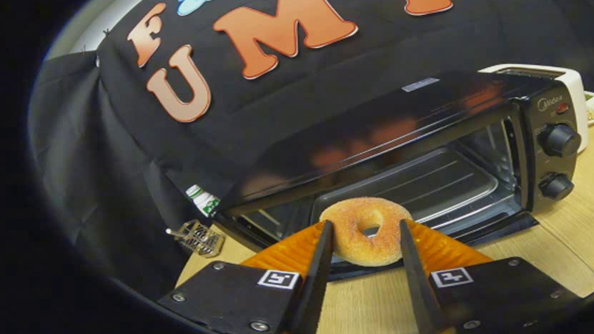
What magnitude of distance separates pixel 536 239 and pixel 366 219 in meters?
0.20

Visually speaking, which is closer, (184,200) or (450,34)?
(450,34)

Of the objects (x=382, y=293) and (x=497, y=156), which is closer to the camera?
(x=497, y=156)

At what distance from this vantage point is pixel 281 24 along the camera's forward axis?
0.58m

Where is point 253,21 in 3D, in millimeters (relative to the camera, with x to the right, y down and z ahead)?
(-177, -501, 589)

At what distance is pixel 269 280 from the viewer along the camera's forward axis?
0.08 metres

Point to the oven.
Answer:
[402, 118]

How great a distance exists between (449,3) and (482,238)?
2.319ft

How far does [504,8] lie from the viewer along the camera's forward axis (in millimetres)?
321

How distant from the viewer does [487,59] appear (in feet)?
1.47

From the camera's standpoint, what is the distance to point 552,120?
7.9 centimetres

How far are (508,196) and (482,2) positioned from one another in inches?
27.80

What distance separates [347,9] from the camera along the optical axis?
1.663 feet

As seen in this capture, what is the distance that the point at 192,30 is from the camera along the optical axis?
65.0 centimetres

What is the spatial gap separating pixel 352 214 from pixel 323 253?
0.05 m

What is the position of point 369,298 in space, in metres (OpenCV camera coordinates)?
(0.071, 0.184, 0.228)

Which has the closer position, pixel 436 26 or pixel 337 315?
pixel 337 315

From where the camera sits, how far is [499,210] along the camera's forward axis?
157 mm
